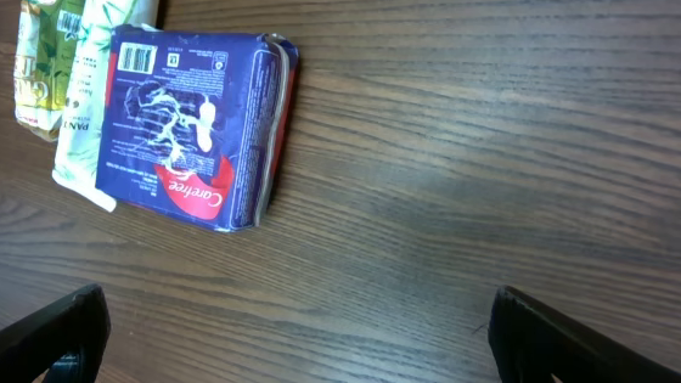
Question: To aim at the small barcode at (136,54), where should the TCP go, across and up or down, in centimetres?
Answer: left 10.7, then up 2.8

Question: how much do i slide the jaws over and up or down so they're lined up on the purple packet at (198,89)
(Unit: centimetres)
Answer: left 6.1, then up 1.2

Question: Along the gripper's pointing direction, how far is the fingertip plane from the purple packet, in centimetres?
Answer: 16.6

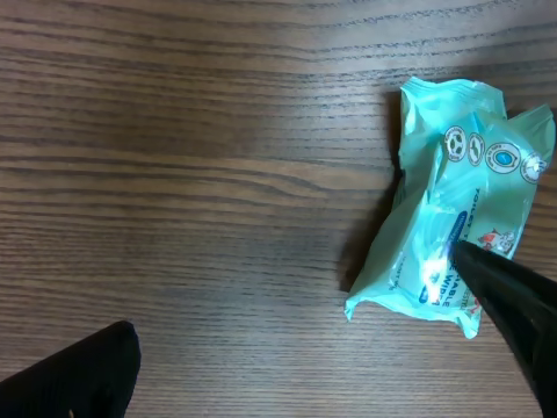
Question: To aim at the green packet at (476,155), where should the TCP go, across and up or down, in centimetres?
Answer: right 6.3, then up 2.3

Question: Along the gripper's pointing direction, how far is the fingertip plane from the green packet, in centimetres?
Answer: 8.4

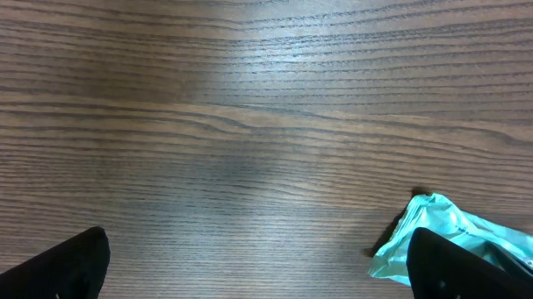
Question: Along the gripper's pointing direction, how far is the fingertip plane from the teal packet, in centimetres?
Answer: 10.9

